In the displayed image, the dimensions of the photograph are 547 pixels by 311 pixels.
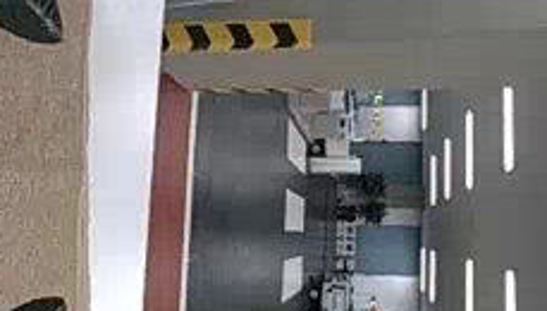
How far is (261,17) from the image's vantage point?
2.192m

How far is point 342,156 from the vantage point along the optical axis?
913.7cm

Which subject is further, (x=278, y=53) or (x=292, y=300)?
(x=292, y=300)

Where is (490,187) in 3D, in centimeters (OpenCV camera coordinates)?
(293.2, 43.7, 701.3)

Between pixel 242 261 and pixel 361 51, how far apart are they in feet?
8.854

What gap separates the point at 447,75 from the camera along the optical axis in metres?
2.531

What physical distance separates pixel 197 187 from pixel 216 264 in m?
0.710

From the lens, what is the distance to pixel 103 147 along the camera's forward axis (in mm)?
480

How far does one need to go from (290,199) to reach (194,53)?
15.370ft

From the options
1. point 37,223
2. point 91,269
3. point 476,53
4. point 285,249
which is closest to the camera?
point 37,223

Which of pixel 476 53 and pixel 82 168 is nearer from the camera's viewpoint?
pixel 82 168

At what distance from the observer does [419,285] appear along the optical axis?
13.392 meters

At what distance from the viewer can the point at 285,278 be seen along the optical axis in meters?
6.671

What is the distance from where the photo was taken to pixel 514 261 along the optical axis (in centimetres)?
583.9

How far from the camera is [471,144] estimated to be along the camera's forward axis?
843.5 cm

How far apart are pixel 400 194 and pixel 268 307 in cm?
909.6

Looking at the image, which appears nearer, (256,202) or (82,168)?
(82,168)

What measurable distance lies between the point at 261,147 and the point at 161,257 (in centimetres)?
252.4

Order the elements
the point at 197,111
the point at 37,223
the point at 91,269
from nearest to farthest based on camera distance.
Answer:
the point at 37,223 → the point at 91,269 → the point at 197,111

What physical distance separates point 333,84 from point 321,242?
8.159 m

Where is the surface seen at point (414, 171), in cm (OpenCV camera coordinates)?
(385.9, 43.0, 1427.7)

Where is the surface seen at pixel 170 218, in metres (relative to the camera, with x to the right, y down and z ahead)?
(-0.575, 0.354, 2.888)

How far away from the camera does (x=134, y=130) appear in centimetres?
54.4
